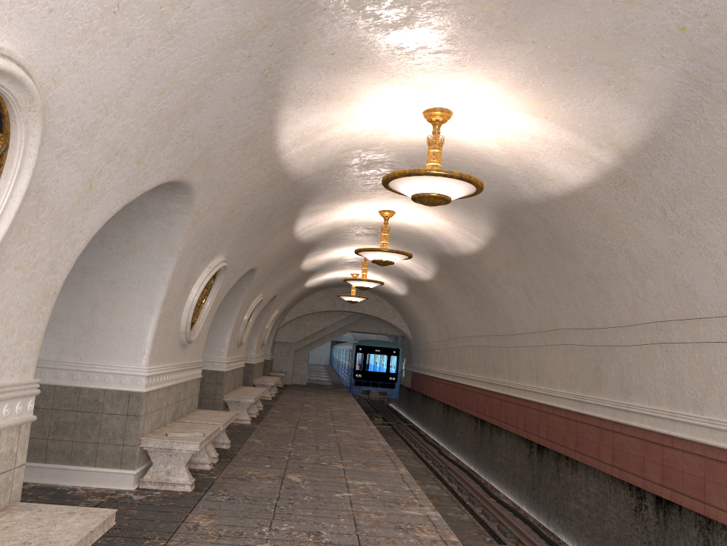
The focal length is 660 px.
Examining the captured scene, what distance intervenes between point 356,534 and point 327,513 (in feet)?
2.28

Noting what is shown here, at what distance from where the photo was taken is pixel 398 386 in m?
28.2

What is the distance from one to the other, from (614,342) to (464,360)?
881 centimetres

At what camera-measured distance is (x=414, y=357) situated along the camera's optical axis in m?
25.7

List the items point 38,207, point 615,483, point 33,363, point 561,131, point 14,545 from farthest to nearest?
point 615,483 → point 561,131 → point 33,363 → point 38,207 → point 14,545

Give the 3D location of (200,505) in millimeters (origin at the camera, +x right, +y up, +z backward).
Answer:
(-1547, -2205, -6228)

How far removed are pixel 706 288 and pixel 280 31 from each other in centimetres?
454

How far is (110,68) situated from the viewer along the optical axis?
3326mm

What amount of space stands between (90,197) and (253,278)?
811cm

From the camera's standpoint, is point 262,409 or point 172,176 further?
point 262,409

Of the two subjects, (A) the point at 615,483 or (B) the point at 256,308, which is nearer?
(A) the point at 615,483

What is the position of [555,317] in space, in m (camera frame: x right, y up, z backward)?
(2.96, -0.69, -10.14)

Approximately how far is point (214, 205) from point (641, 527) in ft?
20.0

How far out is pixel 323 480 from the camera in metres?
7.93

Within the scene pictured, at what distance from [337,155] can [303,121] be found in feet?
5.19

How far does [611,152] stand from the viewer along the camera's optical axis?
6.08m

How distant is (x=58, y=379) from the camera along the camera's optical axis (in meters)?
6.68

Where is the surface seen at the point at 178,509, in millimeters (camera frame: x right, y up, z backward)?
(-1701, -2167, -6025)

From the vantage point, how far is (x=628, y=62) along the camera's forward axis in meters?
4.80

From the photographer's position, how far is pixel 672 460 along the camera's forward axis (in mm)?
6999

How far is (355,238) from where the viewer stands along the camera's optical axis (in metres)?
14.2

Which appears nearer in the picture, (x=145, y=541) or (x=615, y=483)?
(x=145, y=541)

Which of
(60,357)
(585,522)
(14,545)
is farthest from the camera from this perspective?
(585,522)
